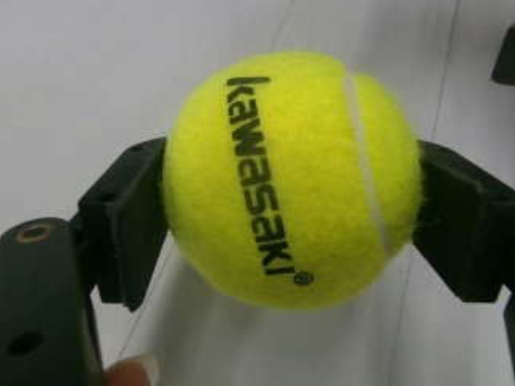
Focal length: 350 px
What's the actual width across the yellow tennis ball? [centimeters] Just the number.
6.0
